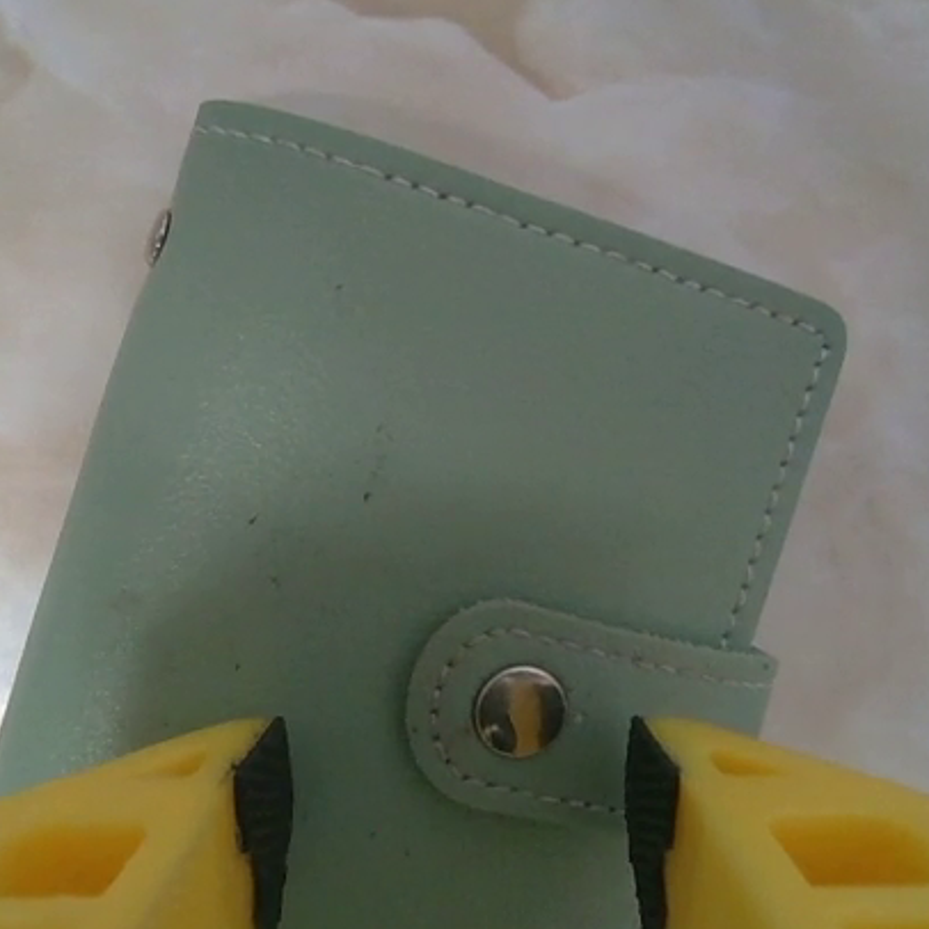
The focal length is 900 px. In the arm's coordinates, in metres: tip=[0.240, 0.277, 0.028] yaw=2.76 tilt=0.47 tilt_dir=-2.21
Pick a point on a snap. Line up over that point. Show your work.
Snap: at (520, 715)
Going straight down, the gripper lands at: (459, 755)
Gap right in the image ≈ 0.007 m
Gap up in the image ≈ 0.004 m
Image right, in the arm's axes = (cos(yaw), sin(yaw)) = (cos(2.76), sin(2.76)) = (-0.928, 0.372)
Image up, in the arm's axes = (-sin(yaw), cos(yaw)) = (-0.372, -0.928)
Move = gap right × image right + gap up × image up = 0.007 × (-0.928, 0.372) + 0.004 × (-0.372, -0.928) = (-0.008, -0.001) m
Goal = tip + move = (0.240, 0.277) + (-0.008, -0.001) = (0.232, 0.276) m
Length of the move = √((-0.008)² + (-0.001)²) = 0.008 m
Lined up before moving (within 0.02 m)? 0.008 < 0.02, so yes
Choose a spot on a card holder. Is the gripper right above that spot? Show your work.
Card holder: at (410, 458)
Going straight down, the gripper lands at: (459, 755)
Gap right in the image ≈ -0.005 m
Gap up in the image ≈ 0.031 m
Image right, in the arm's axes = (cos(yaw), sin(yaw)) = (cos(2.76), sin(2.76)) = (-0.928, 0.372)
Image up, in the arm's axes = (-sin(yaw), cos(yaw)) = (-0.372, -0.928)
Move = gap right × image right + gap up × image up = -0.005 × (-0.928, 0.372) + 0.031 × (-0.372, -0.928) = (-0.007, -0.031) m
Goal = tip + move = (0.240, 0.277) + (-0.007, -0.031) = (0.233, 0.246) m
Length of the move = √((-0.007)² + (-0.031)²) = 0.032 m
Lined up (within 0.02 m)? 0.032 ≥ 0.02, so no
